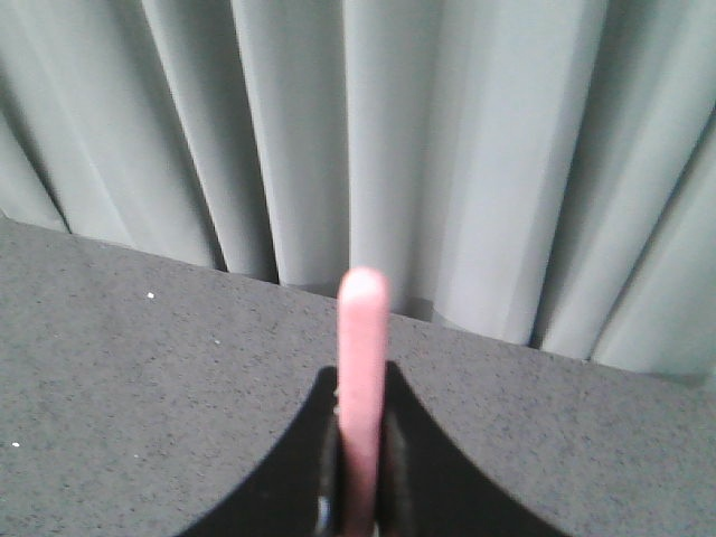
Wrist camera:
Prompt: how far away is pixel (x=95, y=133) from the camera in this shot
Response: approximately 53.5 centimeters

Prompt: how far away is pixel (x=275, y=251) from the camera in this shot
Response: approximately 59.7 centimeters

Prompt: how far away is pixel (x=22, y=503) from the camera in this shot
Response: approximately 42.3 centimeters

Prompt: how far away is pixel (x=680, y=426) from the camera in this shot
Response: approximately 46.6 centimeters

